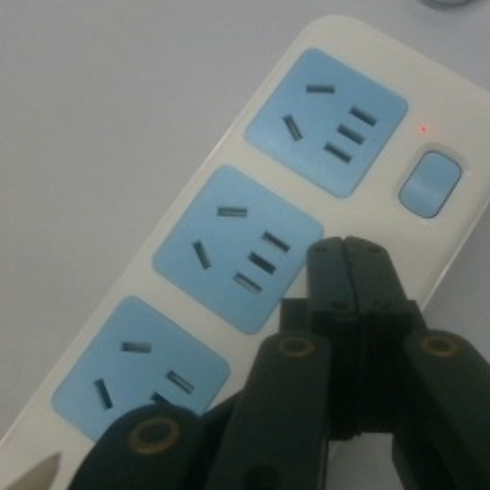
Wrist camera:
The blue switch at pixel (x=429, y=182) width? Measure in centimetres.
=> 1.1 centimetres
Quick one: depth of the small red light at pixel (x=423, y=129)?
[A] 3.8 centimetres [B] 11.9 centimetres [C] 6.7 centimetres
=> [B] 11.9 centimetres
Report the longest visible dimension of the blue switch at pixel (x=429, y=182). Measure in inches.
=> 0.7 inches
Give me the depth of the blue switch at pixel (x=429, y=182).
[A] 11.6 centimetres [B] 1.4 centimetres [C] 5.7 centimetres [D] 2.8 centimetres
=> [A] 11.6 centimetres
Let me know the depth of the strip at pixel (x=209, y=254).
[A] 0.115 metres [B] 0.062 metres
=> [A] 0.115 metres
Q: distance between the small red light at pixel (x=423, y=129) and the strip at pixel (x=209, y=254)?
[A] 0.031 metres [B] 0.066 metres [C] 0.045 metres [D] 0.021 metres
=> [B] 0.066 metres
